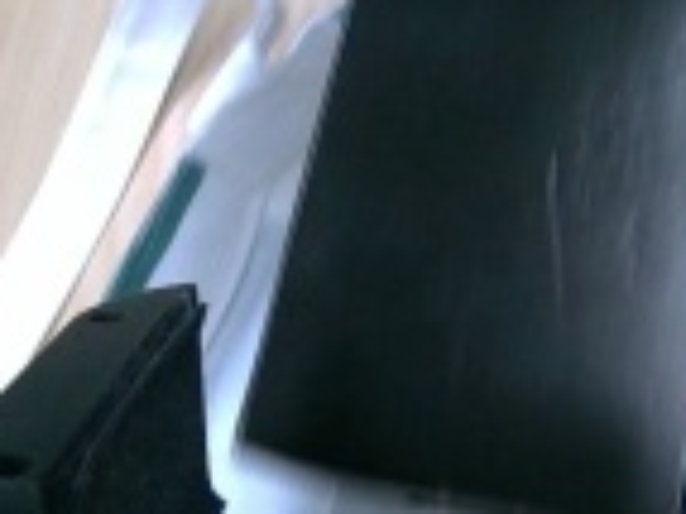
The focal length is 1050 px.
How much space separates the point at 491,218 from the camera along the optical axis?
14.8 cm

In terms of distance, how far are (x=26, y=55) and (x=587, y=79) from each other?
278 millimetres

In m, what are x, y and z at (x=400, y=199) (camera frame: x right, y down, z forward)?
(0.009, -0.008, 0.151)

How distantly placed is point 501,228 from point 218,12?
9.18 inches

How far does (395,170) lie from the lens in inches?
5.99

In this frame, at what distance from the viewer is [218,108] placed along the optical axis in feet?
0.788

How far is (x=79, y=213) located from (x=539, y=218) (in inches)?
9.34

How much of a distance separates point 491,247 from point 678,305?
0.090 ft

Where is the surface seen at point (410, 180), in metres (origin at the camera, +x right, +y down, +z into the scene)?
(0.010, -0.011, 0.151)

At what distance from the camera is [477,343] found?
0.478 ft

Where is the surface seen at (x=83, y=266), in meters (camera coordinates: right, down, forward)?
(-0.083, 0.004, 0.349)

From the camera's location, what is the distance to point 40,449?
77mm

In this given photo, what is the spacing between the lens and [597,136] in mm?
147

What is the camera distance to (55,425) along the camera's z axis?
0.265 feet

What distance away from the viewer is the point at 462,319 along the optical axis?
0.481ft

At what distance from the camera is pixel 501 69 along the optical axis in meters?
0.151
